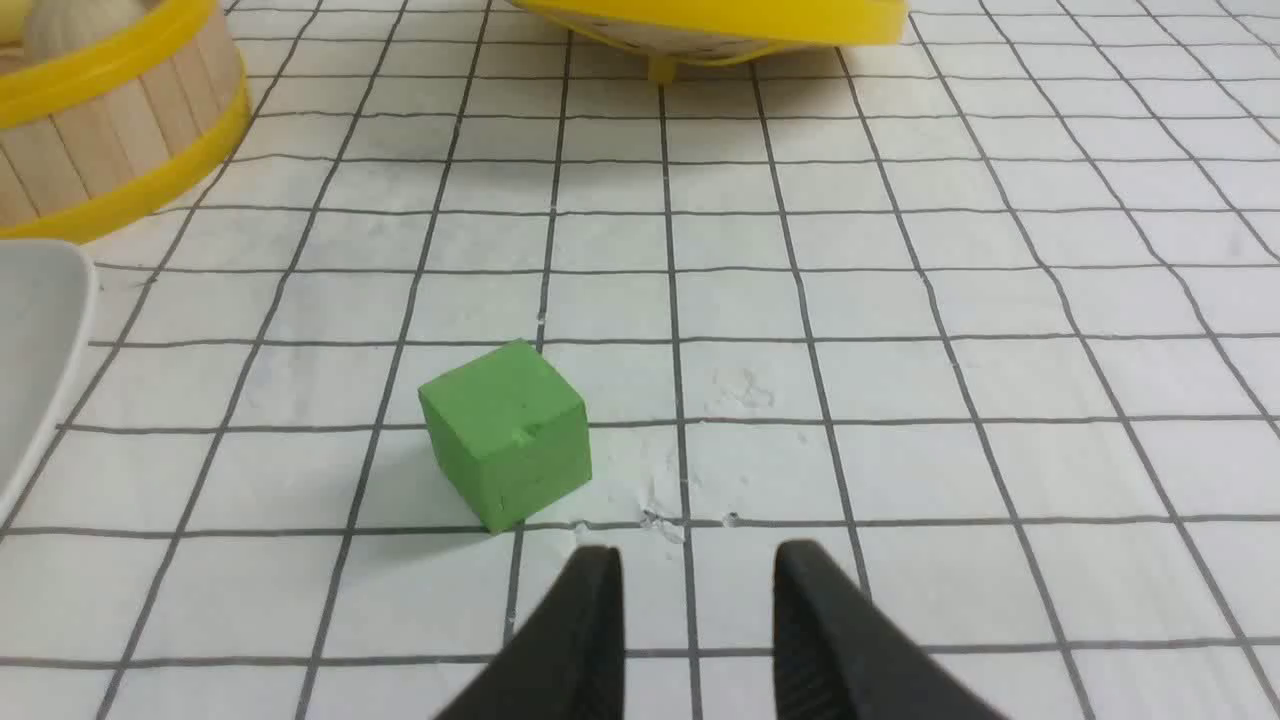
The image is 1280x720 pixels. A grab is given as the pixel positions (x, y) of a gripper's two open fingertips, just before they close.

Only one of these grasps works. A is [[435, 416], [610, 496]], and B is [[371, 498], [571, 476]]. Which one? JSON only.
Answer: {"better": "A", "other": "finger_hits_object"}

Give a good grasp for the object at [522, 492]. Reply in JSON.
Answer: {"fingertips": [[425, 506], [591, 416]]}

